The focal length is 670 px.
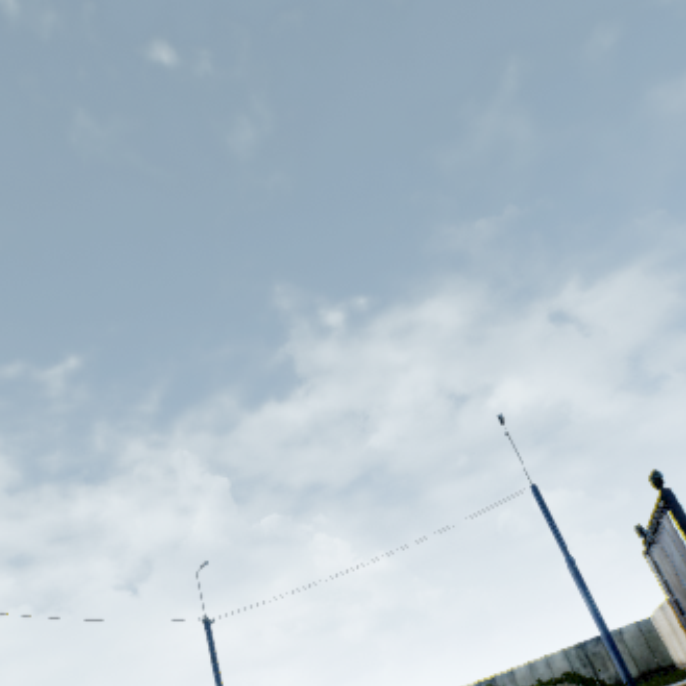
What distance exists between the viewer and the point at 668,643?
126 ft

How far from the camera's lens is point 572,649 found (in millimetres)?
42385

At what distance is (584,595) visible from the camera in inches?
845

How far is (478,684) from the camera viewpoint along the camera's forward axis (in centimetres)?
4324

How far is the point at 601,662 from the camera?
1637 inches

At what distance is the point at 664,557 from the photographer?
28.1m

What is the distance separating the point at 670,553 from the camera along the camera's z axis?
26146 mm

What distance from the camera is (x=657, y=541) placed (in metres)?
27.8

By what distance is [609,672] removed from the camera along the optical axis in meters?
41.2
